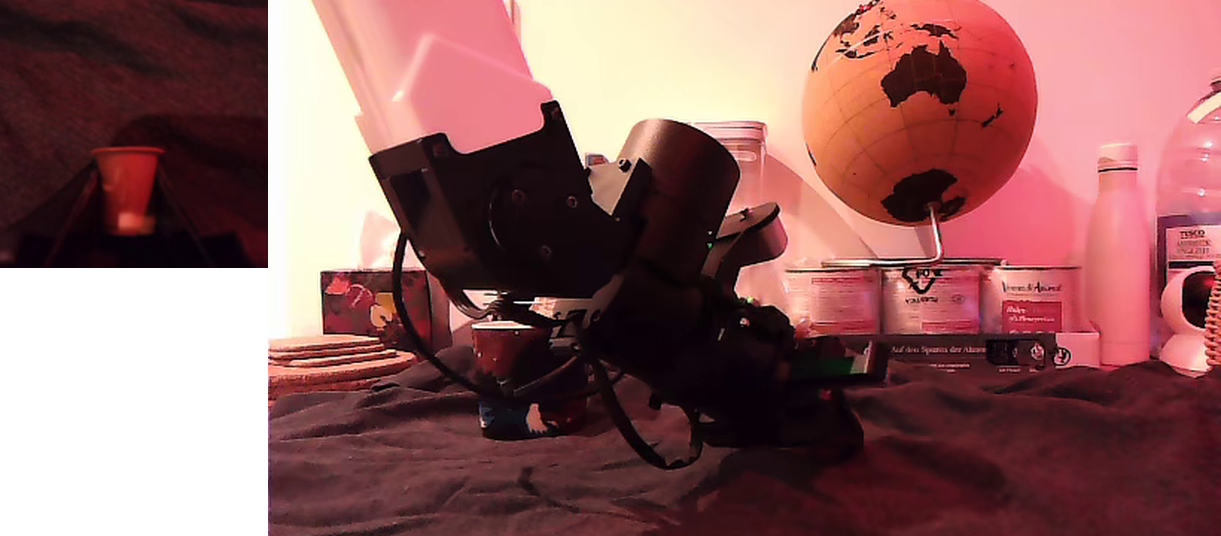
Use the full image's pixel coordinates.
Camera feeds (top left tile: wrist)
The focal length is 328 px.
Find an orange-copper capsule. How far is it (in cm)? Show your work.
Pixel: (125, 187)
Edges: (128, 146), (128, 235)
Size in pixels = 235 - 146 = 89 px
Actual size ≈ 2.8 cm
Depth = focal length * actual size / size in pixels = 328 * 2.8 / 89 = 10.3 cm
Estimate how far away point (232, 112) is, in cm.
15.4
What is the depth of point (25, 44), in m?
0.17
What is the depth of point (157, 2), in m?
0.17
